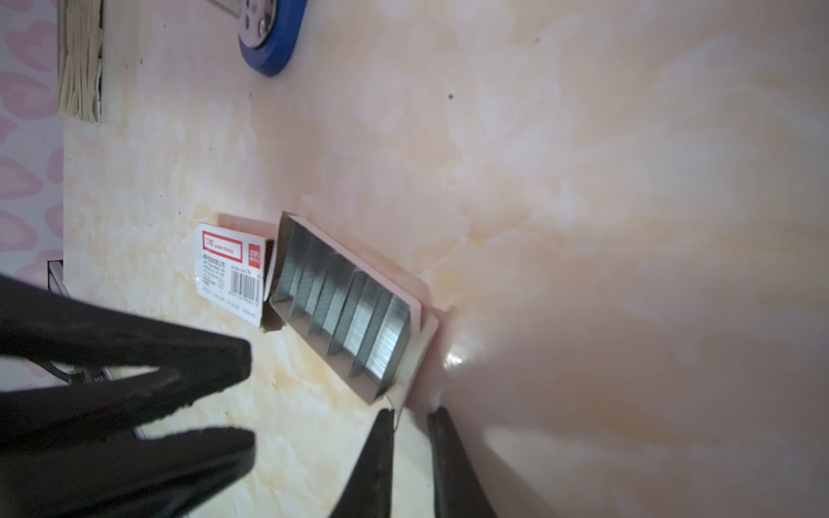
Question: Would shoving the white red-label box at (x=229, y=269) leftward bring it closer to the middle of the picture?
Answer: no

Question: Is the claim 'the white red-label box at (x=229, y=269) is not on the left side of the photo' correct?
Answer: no

